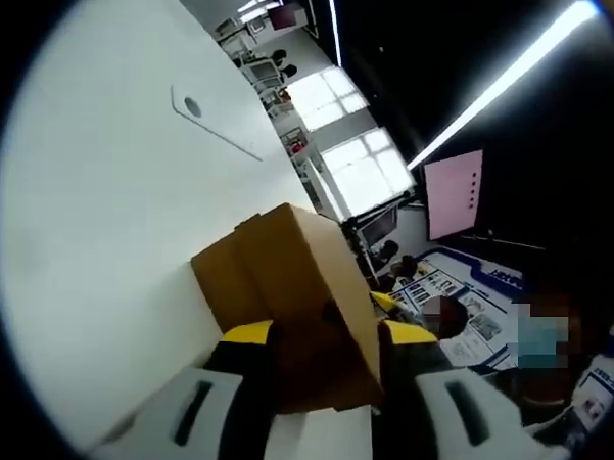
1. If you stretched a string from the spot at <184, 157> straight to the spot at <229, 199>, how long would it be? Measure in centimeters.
8.0 centimeters.
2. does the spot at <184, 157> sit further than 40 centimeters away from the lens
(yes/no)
No.
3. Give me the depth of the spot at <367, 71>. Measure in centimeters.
365.2 centimeters.
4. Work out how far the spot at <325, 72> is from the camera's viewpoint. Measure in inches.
183.5 inches.
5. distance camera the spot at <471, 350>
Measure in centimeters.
125.1 centimeters.
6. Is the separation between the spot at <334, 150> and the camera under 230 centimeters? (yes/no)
No.
